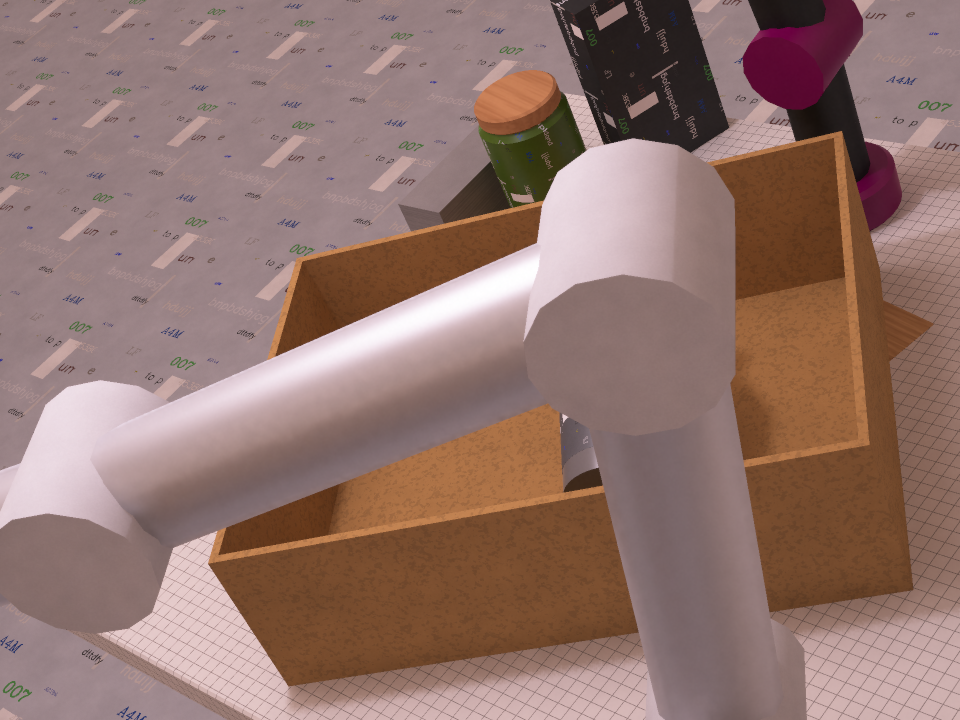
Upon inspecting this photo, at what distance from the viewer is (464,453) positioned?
1.255 meters

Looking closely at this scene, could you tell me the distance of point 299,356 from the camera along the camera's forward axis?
751mm

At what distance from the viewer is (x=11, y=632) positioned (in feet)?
7.736

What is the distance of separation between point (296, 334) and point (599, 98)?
1.048ft

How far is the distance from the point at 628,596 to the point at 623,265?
0.450m

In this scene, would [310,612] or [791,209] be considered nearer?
[310,612]

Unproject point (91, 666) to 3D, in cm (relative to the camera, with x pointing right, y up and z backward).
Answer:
(-49.1, -38.7, -225.1)

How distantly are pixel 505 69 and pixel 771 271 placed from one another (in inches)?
71.75

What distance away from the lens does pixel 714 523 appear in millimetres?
745

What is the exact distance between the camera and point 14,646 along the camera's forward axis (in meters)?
2.334

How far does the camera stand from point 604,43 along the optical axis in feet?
4.451

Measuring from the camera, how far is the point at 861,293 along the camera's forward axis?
108.5cm

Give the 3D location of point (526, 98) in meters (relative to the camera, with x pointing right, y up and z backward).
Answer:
(0.035, 0.199, -1.358)

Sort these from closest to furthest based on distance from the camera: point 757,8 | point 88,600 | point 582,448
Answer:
point 88,600
point 582,448
point 757,8

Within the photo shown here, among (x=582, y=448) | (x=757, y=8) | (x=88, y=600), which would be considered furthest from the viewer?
(x=757, y=8)

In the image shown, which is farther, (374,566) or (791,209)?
(791,209)

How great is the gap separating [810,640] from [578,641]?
14.5 centimetres

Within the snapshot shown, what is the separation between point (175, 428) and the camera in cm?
77.3

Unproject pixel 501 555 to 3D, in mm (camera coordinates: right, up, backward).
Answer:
(13, -115, -1045)

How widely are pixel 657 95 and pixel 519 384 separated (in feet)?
2.440

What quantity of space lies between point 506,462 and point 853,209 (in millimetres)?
291

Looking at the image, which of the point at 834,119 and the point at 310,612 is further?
the point at 834,119

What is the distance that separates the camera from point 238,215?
2.968 metres
